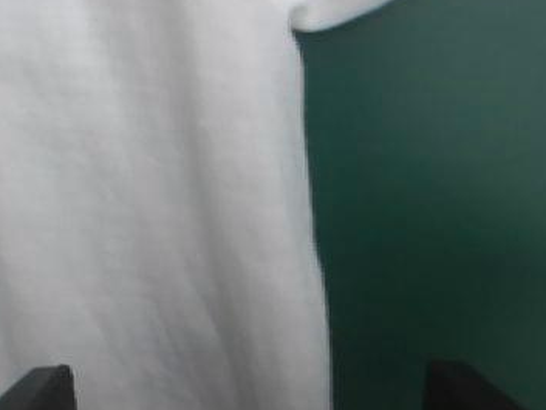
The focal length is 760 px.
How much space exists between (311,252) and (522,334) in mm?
40

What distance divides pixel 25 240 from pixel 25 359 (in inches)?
0.91

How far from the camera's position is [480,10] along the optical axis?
126 millimetres

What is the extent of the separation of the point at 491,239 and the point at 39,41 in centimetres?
8.4

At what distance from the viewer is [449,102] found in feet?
0.424

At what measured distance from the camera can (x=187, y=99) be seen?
126 millimetres

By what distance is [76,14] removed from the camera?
126 millimetres

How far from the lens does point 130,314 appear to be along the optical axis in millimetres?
138

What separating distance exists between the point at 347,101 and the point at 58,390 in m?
0.066

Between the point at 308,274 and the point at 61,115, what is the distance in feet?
0.165

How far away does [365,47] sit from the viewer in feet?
0.420

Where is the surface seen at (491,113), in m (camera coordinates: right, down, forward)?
(0.036, -0.015, 0.129)

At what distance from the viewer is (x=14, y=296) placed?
13.8 cm

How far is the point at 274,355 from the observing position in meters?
0.138

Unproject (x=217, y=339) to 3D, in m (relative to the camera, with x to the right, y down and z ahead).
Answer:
(-0.010, 0.025, 0.139)

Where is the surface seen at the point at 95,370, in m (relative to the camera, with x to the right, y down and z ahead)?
(-0.033, 0.031, 0.140)

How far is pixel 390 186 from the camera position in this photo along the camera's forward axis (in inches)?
5.23
